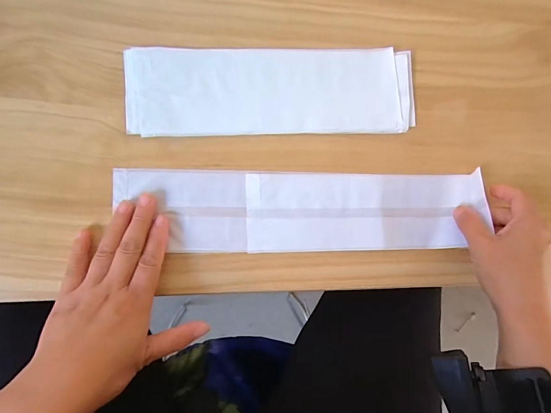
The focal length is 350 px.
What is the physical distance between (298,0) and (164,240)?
0.886ft

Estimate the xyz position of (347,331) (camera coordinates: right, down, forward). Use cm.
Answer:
(8.0, 13.7, 37.4)

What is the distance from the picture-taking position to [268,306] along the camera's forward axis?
0.823 m

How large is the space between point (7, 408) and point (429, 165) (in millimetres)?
385

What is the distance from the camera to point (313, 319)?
40.3 cm

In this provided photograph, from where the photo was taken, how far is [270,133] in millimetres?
335

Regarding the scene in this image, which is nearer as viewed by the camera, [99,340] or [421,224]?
[99,340]

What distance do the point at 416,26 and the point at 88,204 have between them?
36.8 centimetres

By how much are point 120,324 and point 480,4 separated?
0.468 m

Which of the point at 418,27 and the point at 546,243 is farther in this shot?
the point at 418,27

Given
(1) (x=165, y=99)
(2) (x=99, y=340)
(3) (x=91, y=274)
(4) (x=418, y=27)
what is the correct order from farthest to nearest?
(4) (x=418, y=27) → (1) (x=165, y=99) → (3) (x=91, y=274) → (2) (x=99, y=340)

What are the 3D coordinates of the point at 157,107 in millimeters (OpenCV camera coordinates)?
(-106, -90, 320)

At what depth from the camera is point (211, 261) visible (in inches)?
12.70

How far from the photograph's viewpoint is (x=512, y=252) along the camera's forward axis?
266 millimetres

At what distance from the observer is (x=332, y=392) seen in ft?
1.128

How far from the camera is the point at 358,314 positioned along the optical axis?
37.8 cm

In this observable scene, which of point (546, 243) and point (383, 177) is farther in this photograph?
point (383, 177)

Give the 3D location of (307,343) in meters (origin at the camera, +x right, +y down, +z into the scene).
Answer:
(0.036, 0.154, 0.387)

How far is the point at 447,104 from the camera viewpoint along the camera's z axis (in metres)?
0.355

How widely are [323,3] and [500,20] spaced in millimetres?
198

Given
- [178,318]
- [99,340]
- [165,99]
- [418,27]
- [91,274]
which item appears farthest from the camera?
[178,318]

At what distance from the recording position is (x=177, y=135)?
325 millimetres

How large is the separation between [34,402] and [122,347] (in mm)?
55
